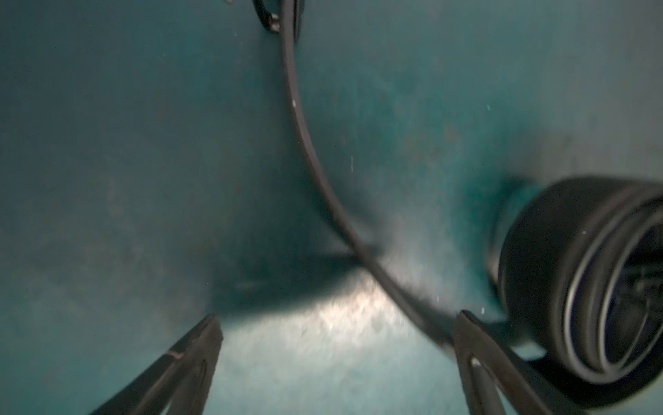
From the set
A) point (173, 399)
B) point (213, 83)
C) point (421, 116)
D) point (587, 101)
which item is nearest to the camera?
point (173, 399)

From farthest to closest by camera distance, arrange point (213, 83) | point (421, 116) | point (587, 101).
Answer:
point (587, 101) → point (421, 116) → point (213, 83)

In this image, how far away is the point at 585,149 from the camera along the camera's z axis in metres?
0.14

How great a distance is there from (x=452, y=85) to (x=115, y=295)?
0.18 meters

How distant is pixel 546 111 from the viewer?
0.442 ft

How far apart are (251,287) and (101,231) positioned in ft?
0.21

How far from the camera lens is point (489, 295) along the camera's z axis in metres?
0.14

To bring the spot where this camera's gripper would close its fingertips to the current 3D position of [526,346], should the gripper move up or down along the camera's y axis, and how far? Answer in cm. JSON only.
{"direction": "down", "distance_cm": 3.7}

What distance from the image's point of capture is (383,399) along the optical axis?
0.13 m

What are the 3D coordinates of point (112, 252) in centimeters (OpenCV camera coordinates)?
(-9.2, 2.0, 9.8)

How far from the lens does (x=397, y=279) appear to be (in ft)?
0.42

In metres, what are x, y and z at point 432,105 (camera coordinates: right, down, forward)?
(0.054, -0.047, 0.120)

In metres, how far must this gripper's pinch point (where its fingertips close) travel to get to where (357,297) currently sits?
0.03

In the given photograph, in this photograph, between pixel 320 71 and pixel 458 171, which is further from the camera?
pixel 458 171

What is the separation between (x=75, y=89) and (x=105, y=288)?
76mm

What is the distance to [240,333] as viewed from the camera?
11.2cm

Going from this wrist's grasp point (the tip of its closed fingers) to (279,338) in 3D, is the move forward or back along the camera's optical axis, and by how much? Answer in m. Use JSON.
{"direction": "forward", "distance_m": 0.021}

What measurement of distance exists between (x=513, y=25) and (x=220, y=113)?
0.518ft

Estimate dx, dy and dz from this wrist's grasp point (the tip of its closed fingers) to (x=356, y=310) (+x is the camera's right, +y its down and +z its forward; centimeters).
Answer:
(1.5, 0.3, 2.8)

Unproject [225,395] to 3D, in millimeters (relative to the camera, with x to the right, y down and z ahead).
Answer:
(-51, 89, 114)

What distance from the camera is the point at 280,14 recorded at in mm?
101

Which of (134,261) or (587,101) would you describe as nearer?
(134,261)

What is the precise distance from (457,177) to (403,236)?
0.140 feet

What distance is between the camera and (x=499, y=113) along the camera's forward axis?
12.8cm

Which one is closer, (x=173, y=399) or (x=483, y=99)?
(x=173, y=399)

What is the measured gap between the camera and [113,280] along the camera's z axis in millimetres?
99

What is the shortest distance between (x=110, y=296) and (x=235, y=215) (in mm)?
61
